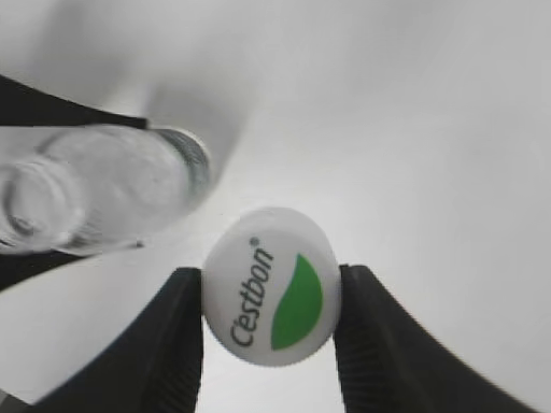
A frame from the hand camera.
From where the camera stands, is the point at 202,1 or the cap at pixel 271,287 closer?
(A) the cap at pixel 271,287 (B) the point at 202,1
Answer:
A
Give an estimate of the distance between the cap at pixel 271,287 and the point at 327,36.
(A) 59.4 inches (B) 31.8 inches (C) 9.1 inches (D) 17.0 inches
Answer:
C
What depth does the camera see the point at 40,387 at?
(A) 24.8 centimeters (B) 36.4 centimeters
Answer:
B
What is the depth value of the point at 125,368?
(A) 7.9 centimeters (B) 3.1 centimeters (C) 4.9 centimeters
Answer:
A
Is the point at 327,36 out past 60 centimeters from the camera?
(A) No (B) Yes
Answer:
A
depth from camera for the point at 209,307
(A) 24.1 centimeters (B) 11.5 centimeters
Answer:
B
